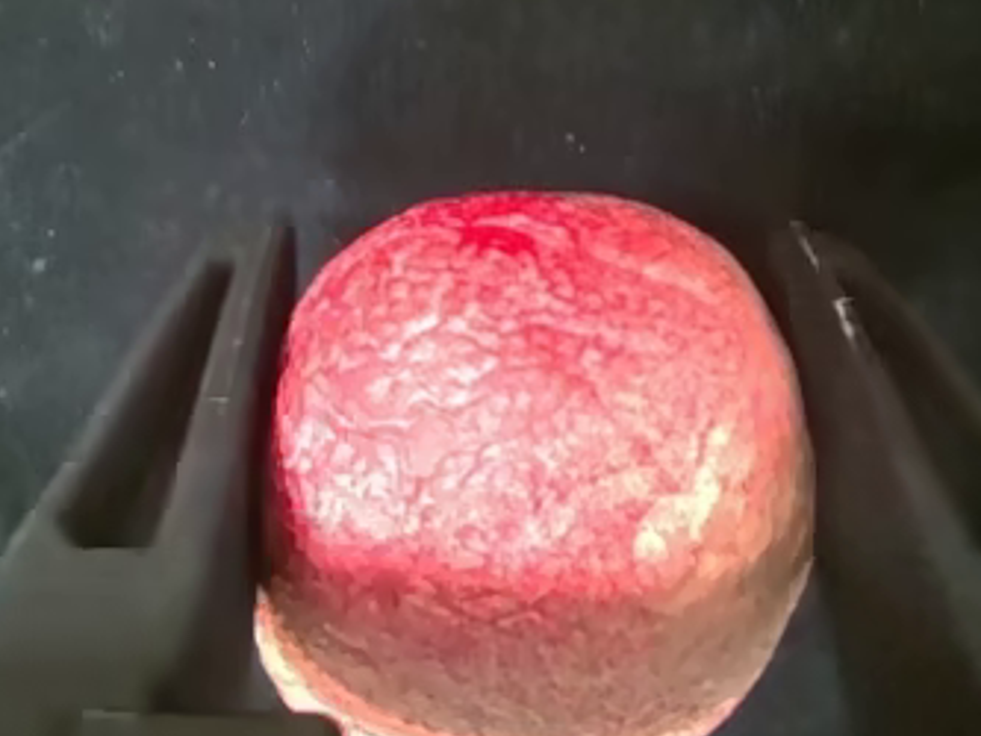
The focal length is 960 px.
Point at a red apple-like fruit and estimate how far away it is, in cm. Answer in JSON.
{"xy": [537, 493], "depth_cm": 9.0}
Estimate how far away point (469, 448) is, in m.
0.092
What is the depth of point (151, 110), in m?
0.127
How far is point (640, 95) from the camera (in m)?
0.125
